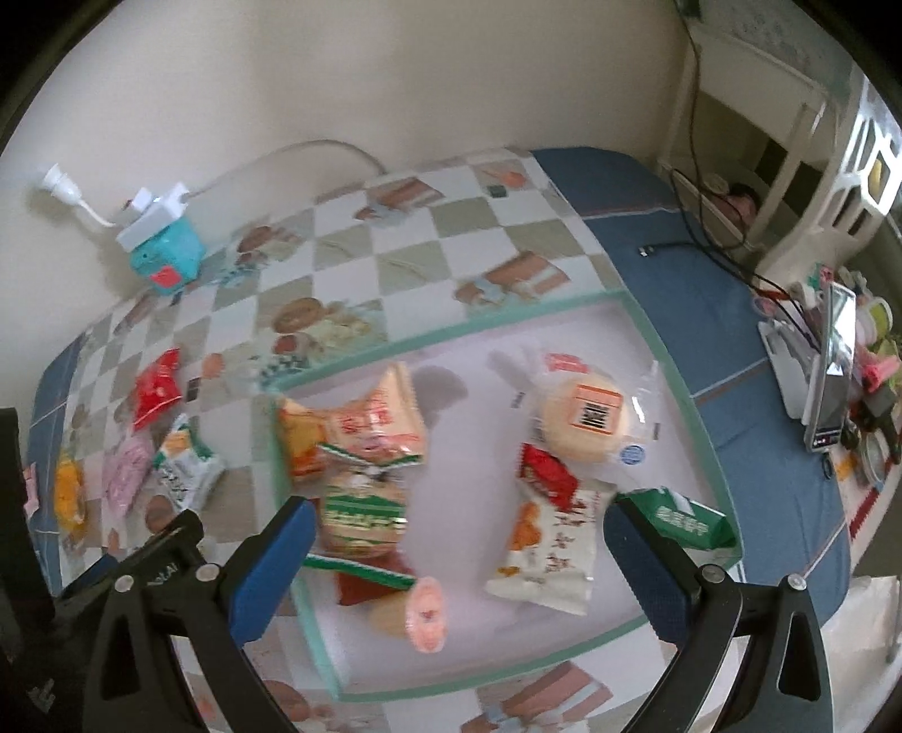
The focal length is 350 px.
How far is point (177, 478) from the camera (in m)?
0.210
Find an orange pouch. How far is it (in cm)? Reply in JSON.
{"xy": [301, 443], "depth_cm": 20.6}
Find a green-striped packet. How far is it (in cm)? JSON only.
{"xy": [363, 507], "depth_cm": 17.8}
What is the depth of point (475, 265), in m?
0.301
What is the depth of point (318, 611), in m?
0.190
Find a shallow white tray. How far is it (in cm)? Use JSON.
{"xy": [670, 361], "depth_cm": 22.2}
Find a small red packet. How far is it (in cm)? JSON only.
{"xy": [547, 473], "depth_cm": 19.0}
